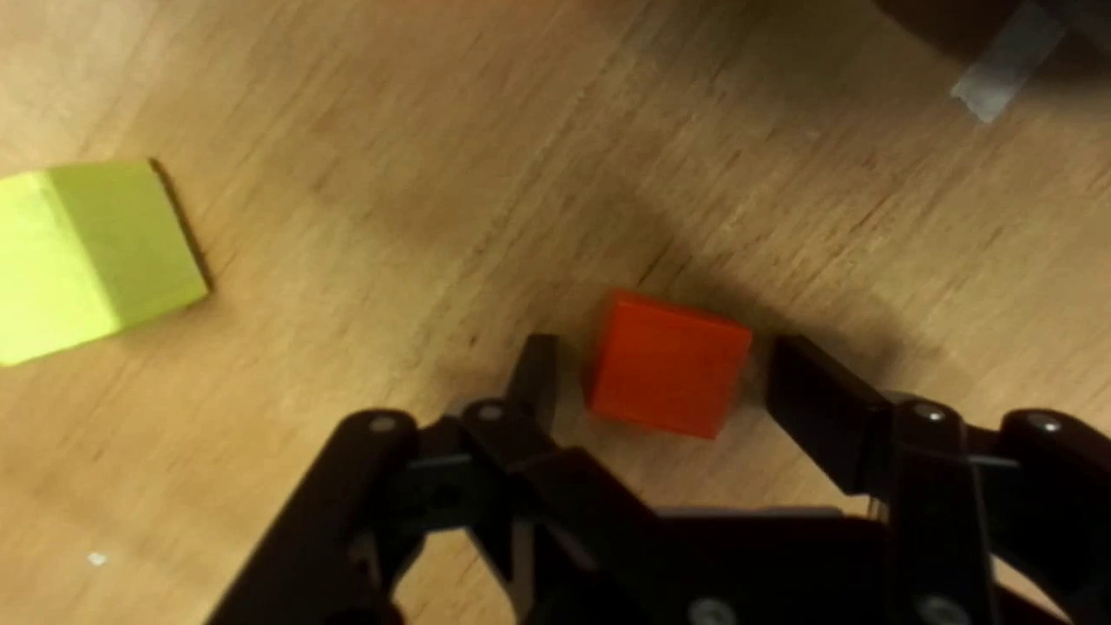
| width (the orange-red block seen at (673, 354)) | 0.032 m |
| depth to the light green block seen at (98, 263) | 0.124 m |
